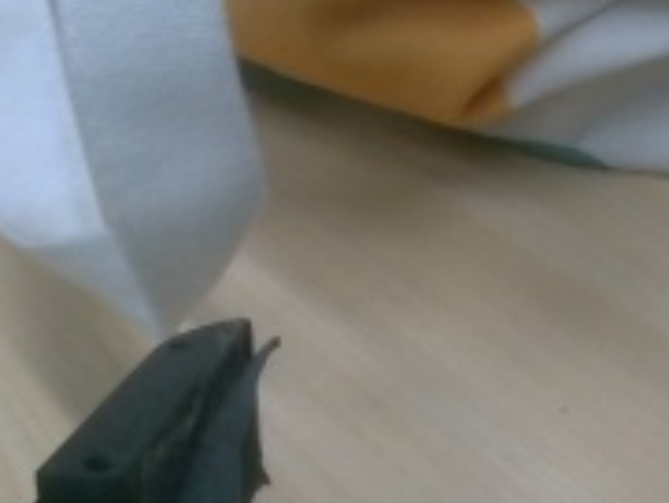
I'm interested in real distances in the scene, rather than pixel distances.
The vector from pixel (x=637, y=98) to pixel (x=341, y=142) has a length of 3.3 in.
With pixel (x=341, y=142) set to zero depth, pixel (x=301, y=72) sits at -1.5 in.
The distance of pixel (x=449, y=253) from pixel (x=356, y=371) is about 1.6 in.
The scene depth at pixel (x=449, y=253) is 8.0 in.
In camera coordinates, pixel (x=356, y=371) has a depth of 7.3 in.
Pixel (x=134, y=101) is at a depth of 4.6 in.
